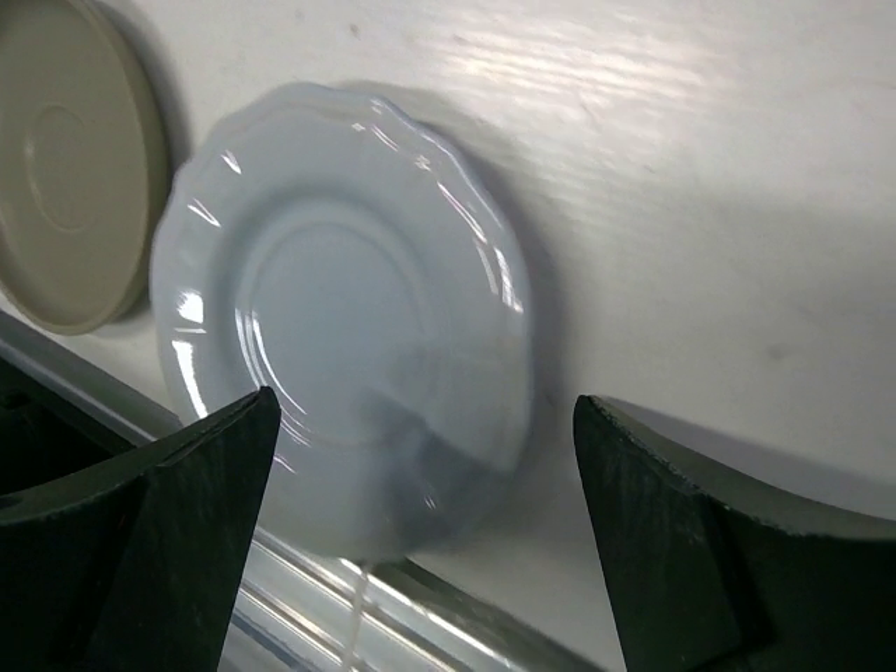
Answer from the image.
Check whether the beige plate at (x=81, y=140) sits less than 44 centimeters away from the jaw tips. Format: JSON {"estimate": true}
